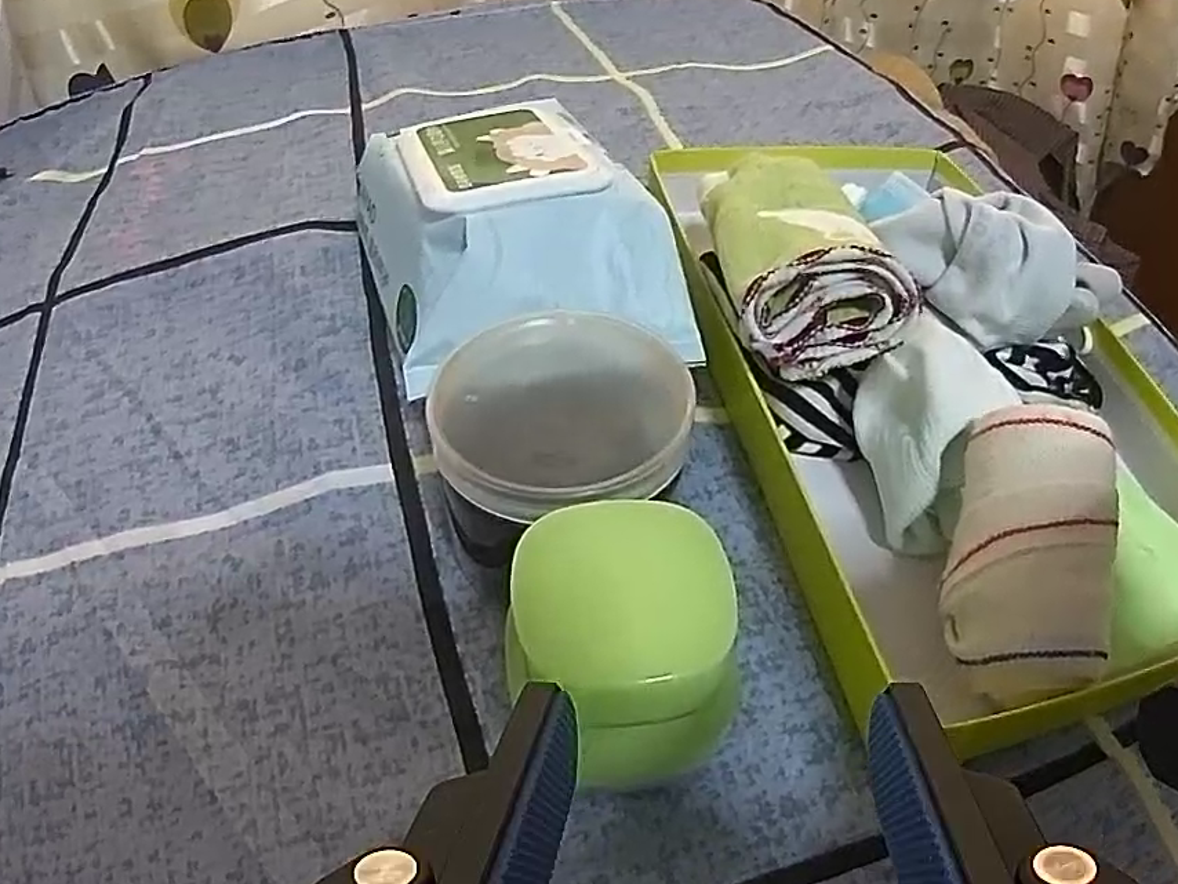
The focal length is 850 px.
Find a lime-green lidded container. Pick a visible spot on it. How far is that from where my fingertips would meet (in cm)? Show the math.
Where the fingertips would meet: at (712, 712), depth ≈ 13.1 cm
Lime-green lidded container: at (622, 628), depth ≈ 16.9 cm
Forward = object depth - fingertip depth = 16.9 - 13.1 = 3.8 cm
Right of the fingertips ≈ -1.8 cm
Down from the fingertips ≈ -0.7 cm
Total distance = √(forward² + right² + down²) = √(3.8² + (-1.8)² + (-0.7)²) = 4.3 cm
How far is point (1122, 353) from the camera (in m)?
0.300
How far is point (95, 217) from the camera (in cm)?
35.1
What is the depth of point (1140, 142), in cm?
90.8
